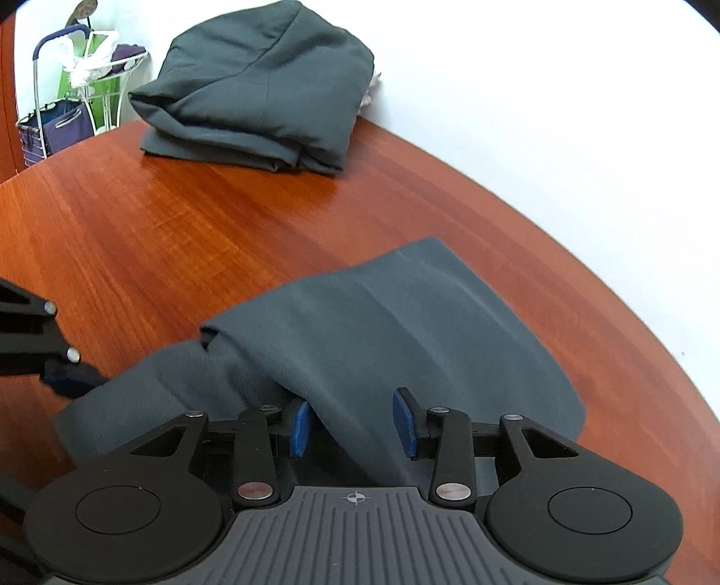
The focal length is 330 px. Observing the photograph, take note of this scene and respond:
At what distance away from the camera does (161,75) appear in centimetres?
26.7

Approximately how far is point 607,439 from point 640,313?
0.316 metres

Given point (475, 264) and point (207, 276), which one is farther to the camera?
point (475, 264)

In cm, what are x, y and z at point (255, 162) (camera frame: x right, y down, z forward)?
(-12.1, -17.6, 34.0)

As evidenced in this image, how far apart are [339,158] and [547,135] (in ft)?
1.050

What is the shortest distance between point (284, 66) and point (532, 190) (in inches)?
15.86

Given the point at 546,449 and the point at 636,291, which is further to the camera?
the point at 636,291

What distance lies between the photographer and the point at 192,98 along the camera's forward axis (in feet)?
0.858

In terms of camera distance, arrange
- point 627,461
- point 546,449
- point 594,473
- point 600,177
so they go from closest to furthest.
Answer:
point 594,473, point 546,449, point 627,461, point 600,177

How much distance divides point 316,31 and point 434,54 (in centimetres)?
21.1

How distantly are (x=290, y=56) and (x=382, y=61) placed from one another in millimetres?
232

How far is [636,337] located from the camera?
40.9 cm

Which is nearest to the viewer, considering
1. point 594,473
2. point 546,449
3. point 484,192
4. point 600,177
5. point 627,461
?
point 594,473

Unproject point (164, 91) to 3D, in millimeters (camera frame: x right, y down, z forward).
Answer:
(-205, -233, 242)

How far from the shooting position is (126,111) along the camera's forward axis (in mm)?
902

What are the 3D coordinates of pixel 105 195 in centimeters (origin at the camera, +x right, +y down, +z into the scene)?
(-27.7, -13.2, 26.5)

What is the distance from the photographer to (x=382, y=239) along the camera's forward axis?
0.337 metres

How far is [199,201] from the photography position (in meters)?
0.295

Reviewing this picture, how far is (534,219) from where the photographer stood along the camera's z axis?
48.1 centimetres

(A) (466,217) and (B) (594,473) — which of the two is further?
(A) (466,217)

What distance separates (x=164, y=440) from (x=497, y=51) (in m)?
0.565

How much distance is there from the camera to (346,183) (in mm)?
382

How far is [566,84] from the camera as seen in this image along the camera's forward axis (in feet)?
1.058
